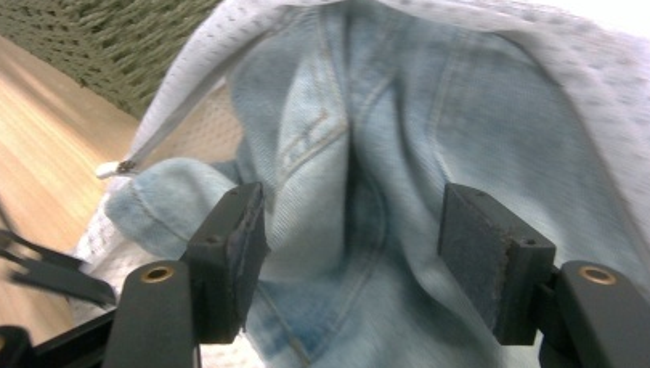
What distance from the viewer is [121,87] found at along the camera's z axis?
0.699 feet

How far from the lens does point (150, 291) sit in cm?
6.1

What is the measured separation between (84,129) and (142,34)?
10.0 cm

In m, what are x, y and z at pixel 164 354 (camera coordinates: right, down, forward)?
(-0.023, 0.024, 0.049)

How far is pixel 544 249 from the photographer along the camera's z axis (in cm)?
6.7

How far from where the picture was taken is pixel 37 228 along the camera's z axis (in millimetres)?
212

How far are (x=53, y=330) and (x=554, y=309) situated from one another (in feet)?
0.725

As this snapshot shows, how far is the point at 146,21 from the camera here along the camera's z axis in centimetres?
19.6

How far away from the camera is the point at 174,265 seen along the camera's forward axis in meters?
0.068

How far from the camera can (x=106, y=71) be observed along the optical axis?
8.01 inches

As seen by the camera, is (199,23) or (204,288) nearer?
(204,288)

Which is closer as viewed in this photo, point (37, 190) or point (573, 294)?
point (573, 294)

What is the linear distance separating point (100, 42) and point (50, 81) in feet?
0.459

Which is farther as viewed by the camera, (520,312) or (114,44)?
(114,44)

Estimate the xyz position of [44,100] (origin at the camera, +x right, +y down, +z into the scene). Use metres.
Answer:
(-0.220, -0.066, 0.268)

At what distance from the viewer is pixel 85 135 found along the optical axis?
0.815ft

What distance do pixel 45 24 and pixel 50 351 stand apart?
0.222 meters

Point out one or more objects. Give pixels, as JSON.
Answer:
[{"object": "jeans", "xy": [366, 142]}]
